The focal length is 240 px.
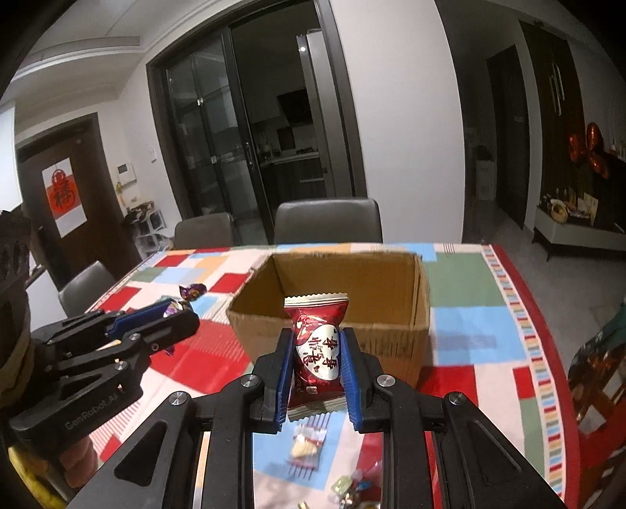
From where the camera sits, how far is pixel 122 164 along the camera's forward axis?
158.9cm

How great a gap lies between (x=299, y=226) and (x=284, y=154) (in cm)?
340.4

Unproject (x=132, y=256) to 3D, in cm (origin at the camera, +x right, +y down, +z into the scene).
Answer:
(-184.0, -13.5, 190.6)

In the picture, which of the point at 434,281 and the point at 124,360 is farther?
the point at 434,281

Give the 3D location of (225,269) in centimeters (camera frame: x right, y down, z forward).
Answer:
(-28.4, 0.0, 71.8)

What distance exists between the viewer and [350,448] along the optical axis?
0.24 metres

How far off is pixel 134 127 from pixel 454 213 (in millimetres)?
2684

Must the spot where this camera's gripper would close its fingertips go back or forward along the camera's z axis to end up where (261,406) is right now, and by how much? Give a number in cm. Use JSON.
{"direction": "back", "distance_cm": 6.0}

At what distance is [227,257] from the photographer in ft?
2.60

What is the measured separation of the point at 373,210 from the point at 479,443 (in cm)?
71.6

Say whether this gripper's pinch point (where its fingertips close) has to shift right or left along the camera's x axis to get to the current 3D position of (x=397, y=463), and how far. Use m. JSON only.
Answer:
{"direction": "right", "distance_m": 0.019}

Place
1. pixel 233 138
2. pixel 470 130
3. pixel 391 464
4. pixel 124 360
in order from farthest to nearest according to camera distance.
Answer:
pixel 470 130, pixel 233 138, pixel 124 360, pixel 391 464

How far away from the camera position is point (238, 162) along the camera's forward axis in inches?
62.62

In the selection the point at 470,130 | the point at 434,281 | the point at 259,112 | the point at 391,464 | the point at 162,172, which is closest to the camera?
the point at 391,464

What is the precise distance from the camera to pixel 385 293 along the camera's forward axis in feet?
1.20

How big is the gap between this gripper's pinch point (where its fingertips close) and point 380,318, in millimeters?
288

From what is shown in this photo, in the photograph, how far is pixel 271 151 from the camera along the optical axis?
368.3 centimetres

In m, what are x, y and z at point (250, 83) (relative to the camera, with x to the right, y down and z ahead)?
(-1.029, -2.923, 2.860)

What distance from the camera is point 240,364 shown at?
391 mm

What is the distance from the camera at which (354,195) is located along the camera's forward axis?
1462mm

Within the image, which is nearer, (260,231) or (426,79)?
(426,79)

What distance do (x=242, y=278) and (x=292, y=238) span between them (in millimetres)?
250

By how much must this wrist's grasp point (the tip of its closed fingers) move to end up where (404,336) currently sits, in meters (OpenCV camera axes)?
(0.082, 0.026, 0.082)

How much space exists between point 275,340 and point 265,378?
0.20 m

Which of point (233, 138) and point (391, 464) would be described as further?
point (233, 138)

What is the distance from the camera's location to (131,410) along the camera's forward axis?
302 millimetres

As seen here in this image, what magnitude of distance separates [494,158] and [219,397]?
3753 mm
